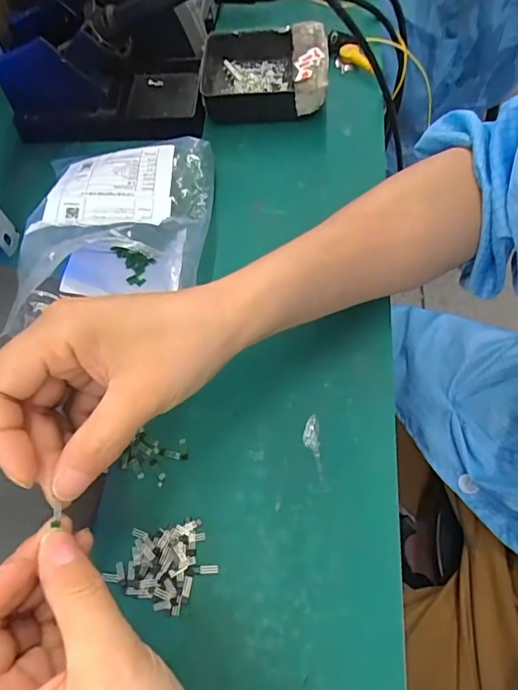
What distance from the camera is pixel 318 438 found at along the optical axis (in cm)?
27.1

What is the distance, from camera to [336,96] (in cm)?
37.9

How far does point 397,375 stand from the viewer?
0.53 metres

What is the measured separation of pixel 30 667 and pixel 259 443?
144 mm

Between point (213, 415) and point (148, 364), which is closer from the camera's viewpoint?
point (148, 364)

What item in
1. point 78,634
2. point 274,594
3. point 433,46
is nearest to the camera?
point 78,634

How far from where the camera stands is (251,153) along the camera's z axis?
1.166 feet

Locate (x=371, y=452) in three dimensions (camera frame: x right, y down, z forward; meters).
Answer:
(0.064, 0.061, 0.264)

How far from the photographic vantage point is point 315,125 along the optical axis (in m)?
0.37

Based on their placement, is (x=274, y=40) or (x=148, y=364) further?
(x=274, y=40)

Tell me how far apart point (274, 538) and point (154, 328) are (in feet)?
0.44

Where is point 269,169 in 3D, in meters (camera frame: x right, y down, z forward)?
(0.008, -0.133, 0.352)

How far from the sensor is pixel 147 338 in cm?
19.3

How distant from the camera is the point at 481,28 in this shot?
25.48 inches

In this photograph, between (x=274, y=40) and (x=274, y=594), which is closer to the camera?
(x=274, y=594)

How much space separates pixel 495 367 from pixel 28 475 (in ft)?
1.49

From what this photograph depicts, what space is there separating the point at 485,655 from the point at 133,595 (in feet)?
1.11

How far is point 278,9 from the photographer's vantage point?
42.0 cm

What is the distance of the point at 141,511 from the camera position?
26.0 centimetres

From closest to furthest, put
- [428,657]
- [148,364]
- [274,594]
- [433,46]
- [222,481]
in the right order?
[148,364] < [274,594] < [222,481] < [428,657] < [433,46]

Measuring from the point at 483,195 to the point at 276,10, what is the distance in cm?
28.3

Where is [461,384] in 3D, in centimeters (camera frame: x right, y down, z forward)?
(21.2, 4.2, 48.9)

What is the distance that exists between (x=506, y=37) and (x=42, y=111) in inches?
25.10
